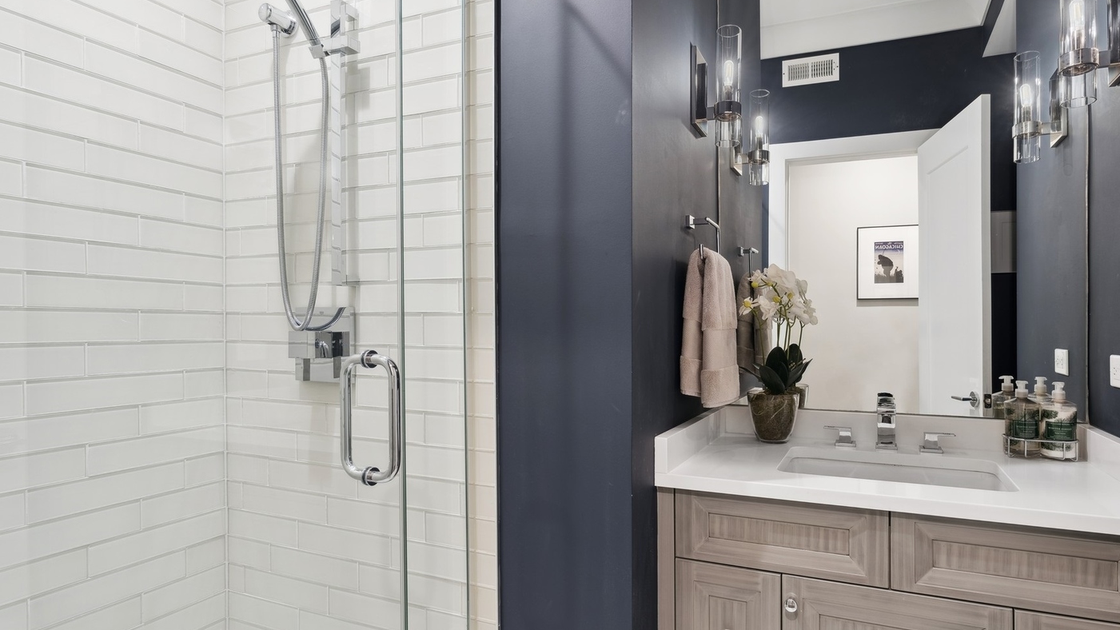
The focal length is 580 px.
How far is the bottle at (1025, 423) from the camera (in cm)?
141.9
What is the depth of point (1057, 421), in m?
1.362
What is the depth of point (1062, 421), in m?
1.362
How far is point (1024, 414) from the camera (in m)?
1.386
